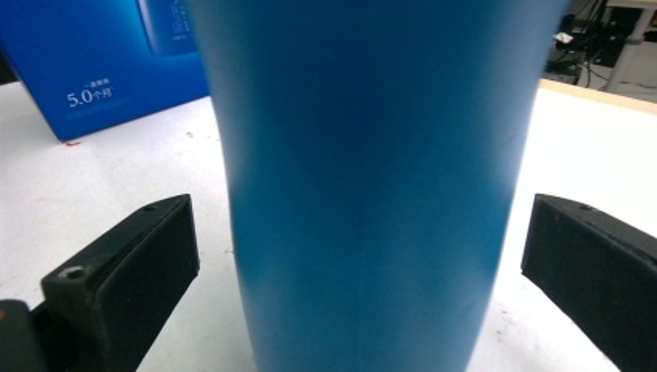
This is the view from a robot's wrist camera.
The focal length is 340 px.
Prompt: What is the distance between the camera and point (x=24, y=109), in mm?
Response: 337 millimeters

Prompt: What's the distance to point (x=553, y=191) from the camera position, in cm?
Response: 20.2 centimeters

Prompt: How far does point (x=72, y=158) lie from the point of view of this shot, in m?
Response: 0.255 meters

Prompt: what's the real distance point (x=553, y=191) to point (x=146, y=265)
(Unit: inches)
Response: 8.6 inches

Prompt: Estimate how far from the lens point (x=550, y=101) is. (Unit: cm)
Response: 30.0 centimeters

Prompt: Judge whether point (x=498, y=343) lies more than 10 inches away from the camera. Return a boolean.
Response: False

